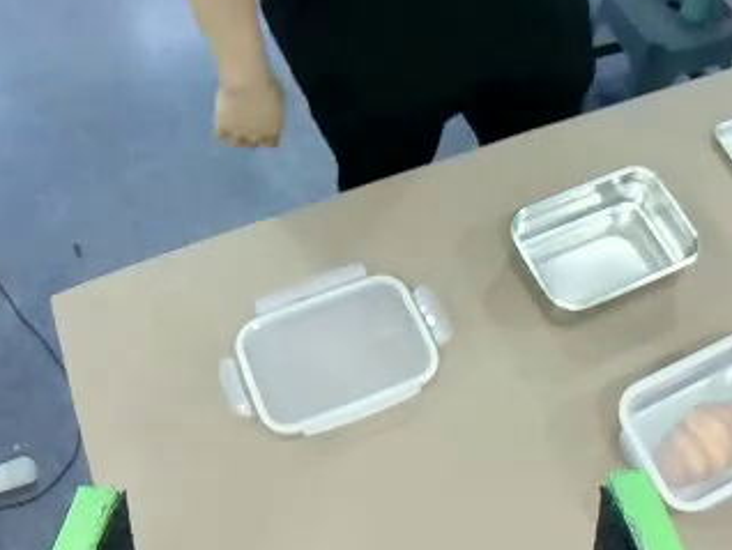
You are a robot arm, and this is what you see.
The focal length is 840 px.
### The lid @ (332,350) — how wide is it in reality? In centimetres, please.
Best guess: 20.4 cm.

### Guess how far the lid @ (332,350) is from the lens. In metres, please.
Around 0.834 m.

